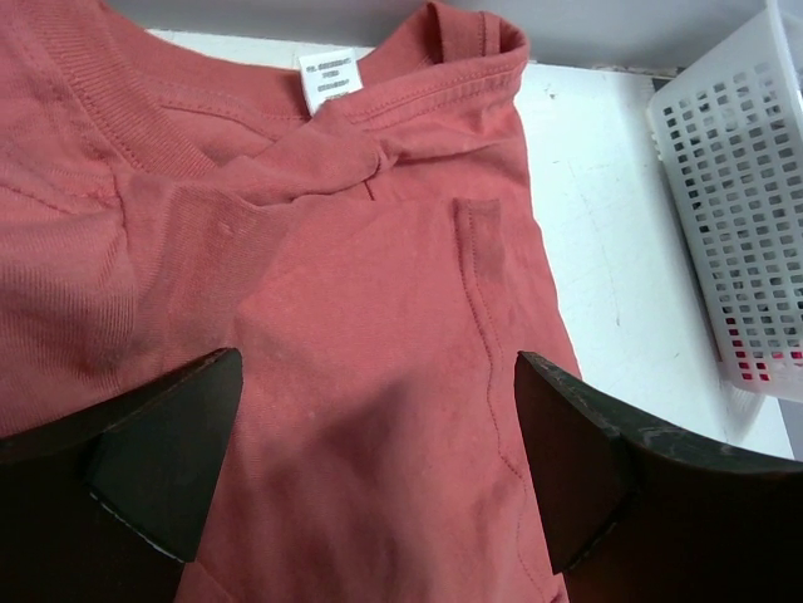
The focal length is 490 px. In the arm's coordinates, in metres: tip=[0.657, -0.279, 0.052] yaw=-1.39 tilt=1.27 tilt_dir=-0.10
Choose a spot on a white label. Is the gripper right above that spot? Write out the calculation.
White label: pixel (328, 81)
Going straight down, the gripper lands at: (333, 369)
Offset right in the picture ≈ -0.014 m
Offset up in the picture ≈ 0.105 m
Picture right, in the arm's axes = (cos(yaw), sin(yaw)) = (cos(-1.39), sin(-1.39)) = (0.180, -0.984)
Picture up, in the arm's axes = (-sin(yaw), cos(yaw)) = (0.984, 0.180)
Move = offset right × picture right + offset up × picture up = -0.014 × (0.180, -0.984) + 0.105 × (0.984, 0.180) = (0.101, 0.033) m
New position = tip + move = (0.657, -0.279) + (0.101, 0.033) = (0.758, -0.246) m
Distance to move = √(0.101² + 0.033²) = 0.106 m
Lined up (within 0.02 m)? 0.106 ≥ 0.02, so no
